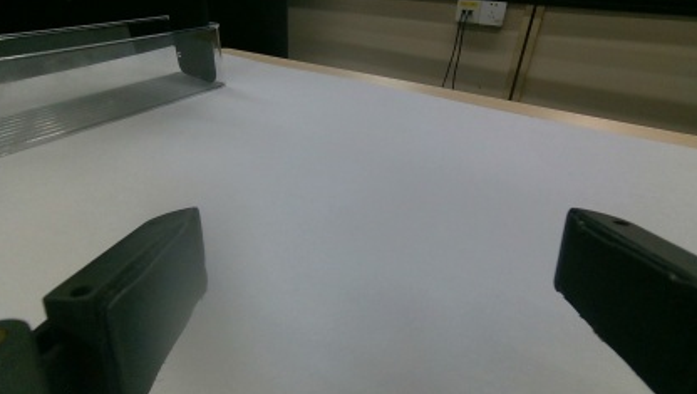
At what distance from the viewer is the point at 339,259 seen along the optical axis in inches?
8.34

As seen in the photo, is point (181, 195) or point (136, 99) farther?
point (136, 99)

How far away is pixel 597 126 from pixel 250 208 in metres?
0.399

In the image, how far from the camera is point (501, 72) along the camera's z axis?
1.415 m

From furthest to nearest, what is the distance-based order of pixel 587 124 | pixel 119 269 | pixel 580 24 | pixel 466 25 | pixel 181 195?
pixel 466 25, pixel 580 24, pixel 587 124, pixel 181 195, pixel 119 269

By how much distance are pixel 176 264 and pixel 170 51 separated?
1.271 feet

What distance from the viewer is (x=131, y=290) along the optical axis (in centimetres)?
6.1

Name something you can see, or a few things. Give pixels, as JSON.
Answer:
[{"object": "clear tray", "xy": [92, 96]}]

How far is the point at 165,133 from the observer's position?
1.139 ft

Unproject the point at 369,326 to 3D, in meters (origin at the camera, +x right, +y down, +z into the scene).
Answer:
(0.010, 0.062, 0.176)

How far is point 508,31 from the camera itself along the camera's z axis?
133.0 centimetres

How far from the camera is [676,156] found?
315 mm

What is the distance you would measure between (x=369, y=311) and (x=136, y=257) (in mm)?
135

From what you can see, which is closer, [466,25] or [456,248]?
[456,248]

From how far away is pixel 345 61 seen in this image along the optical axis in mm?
1705

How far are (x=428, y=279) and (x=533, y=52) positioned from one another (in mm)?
1427

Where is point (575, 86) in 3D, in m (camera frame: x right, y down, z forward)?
(0.831, -0.405, 1.328)

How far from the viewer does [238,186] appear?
0.272m
